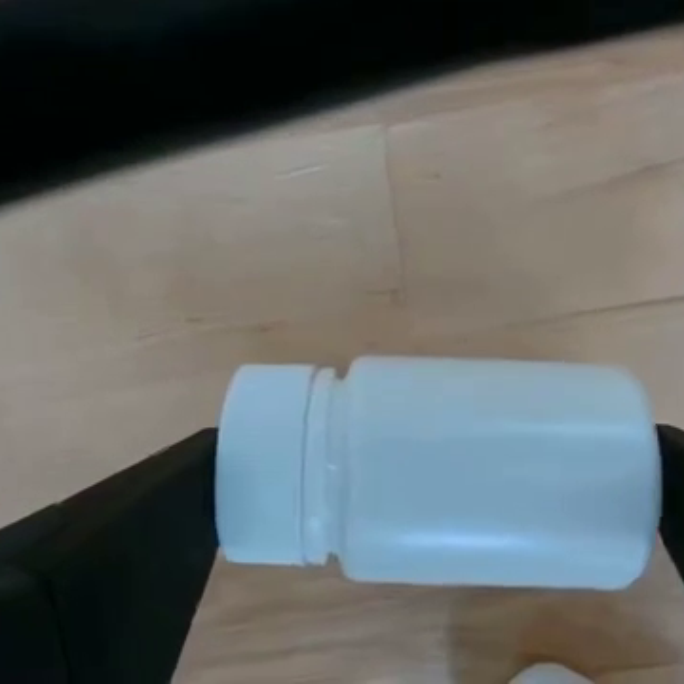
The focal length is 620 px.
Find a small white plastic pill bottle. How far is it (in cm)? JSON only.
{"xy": [451, 472], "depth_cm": 9.5}
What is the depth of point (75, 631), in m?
0.06
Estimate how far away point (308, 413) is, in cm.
10.1
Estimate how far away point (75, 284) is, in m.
0.13
